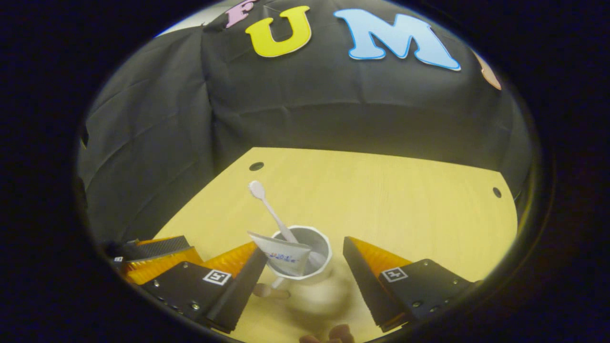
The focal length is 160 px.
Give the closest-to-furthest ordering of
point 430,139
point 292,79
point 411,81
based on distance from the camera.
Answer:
point 411,81, point 430,139, point 292,79

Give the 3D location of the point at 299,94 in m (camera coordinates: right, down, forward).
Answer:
(-0.023, -0.335, 0.485)

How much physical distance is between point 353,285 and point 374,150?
0.447 m

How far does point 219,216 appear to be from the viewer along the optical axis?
326 millimetres

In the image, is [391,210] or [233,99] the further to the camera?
[233,99]

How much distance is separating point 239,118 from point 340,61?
569 mm

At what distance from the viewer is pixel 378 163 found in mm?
429

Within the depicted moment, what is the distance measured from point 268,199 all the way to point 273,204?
0.081 feet

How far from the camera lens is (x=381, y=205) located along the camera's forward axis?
298 mm

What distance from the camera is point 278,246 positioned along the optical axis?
0.112m

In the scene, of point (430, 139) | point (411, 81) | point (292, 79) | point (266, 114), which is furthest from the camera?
point (266, 114)

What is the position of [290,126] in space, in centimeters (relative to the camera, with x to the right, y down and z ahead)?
(-6.1, -22.2, 57.6)

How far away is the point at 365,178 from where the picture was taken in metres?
0.379

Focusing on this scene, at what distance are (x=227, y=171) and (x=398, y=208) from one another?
551 mm

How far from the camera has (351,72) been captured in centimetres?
36.3

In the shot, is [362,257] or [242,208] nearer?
[362,257]

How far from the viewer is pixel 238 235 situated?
10.93 inches

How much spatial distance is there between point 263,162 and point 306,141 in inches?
7.52

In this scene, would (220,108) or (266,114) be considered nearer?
(266,114)

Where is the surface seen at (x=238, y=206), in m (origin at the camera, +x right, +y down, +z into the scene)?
(-0.171, 0.086, 0.353)

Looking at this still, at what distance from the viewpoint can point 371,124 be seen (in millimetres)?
430

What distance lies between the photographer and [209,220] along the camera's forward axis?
12.44 inches

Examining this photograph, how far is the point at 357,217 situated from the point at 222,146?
35.17 inches
